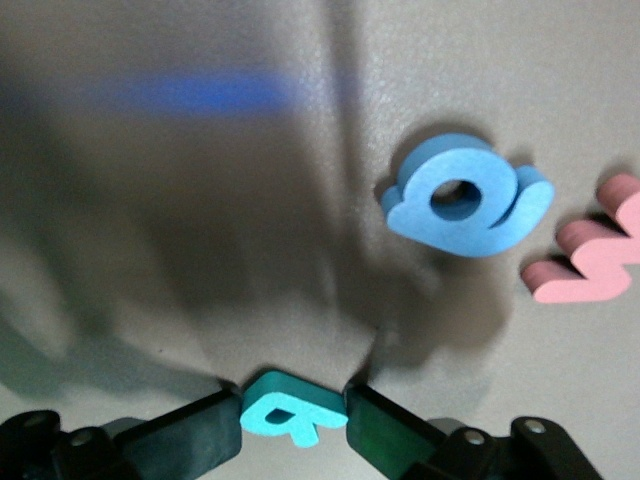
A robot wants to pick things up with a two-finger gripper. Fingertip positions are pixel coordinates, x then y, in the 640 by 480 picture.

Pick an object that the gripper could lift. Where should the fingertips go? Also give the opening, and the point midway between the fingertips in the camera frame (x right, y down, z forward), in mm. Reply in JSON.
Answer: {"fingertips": [[406, 269], [536, 97]], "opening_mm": 46, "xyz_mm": [31, -11, 85]}

